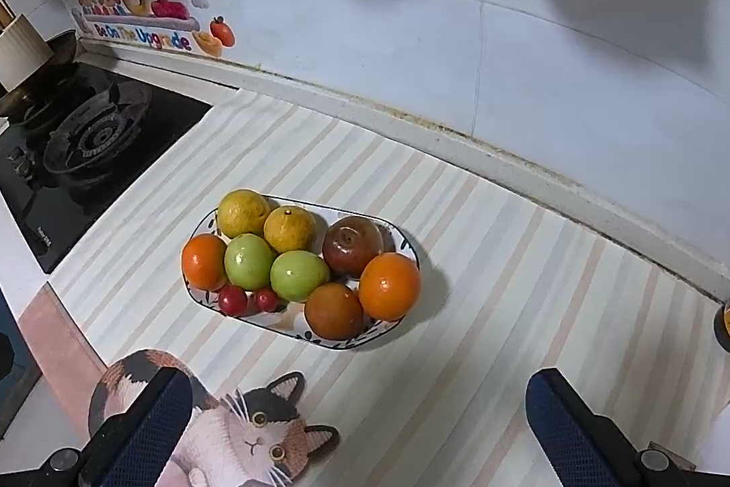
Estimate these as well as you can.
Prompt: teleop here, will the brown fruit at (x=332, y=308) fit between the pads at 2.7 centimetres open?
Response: no

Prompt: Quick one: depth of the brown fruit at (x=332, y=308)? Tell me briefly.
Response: Estimated at 38.0 centimetres.

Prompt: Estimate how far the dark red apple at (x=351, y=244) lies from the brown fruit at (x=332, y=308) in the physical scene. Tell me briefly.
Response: About 6.9 centimetres.

